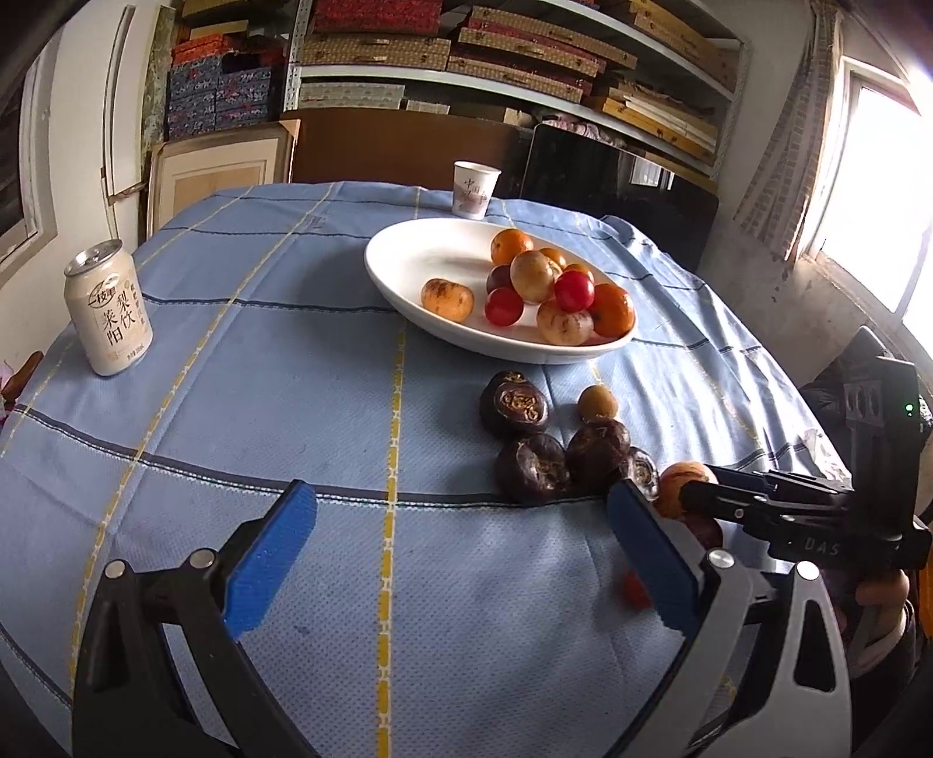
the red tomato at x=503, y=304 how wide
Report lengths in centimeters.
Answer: ~3.1 centimeters
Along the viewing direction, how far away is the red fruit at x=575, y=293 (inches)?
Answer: ~9.8 inches
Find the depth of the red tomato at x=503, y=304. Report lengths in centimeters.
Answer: ~27.3 centimeters
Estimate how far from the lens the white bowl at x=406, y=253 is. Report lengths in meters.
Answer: ~0.343 meters
